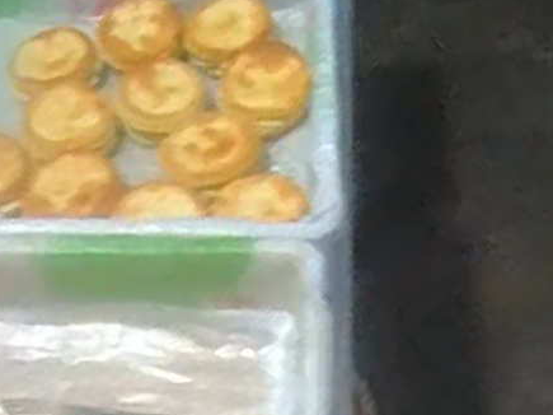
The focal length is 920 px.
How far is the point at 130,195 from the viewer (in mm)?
902

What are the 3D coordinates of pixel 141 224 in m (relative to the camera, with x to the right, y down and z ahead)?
(-0.115, 0.015, 0.785)

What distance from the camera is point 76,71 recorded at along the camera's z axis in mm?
1024

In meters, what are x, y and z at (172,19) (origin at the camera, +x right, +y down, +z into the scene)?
(-0.120, -0.216, 1.050)

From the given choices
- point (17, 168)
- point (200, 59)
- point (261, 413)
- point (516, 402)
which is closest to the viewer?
point (261, 413)

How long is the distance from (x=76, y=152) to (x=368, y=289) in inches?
54.19

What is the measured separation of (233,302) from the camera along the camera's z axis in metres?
0.826

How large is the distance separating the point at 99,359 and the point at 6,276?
0.365 feet

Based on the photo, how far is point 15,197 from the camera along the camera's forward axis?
90.9 cm

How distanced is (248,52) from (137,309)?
0.322 meters

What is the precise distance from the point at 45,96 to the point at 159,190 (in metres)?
0.197

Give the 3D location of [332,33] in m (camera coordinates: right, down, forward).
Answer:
(0.056, -0.175, 0.923)

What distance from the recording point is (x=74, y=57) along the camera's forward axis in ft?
3.405

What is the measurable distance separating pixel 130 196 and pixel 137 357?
16.2cm

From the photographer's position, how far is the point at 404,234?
2251 millimetres

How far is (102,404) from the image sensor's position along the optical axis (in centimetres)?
80.9

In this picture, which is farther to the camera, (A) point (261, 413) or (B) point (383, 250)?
(B) point (383, 250)

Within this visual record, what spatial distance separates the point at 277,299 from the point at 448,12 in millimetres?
1803

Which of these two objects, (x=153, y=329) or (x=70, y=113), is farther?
(x=70, y=113)

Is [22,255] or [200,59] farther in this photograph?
[200,59]

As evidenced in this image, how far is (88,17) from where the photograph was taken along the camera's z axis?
1.080 metres

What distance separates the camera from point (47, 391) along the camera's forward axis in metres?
0.817

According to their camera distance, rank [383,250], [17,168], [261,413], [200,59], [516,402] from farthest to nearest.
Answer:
[383,250] → [516,402] → [200,59] → [17,168] → [261,413]
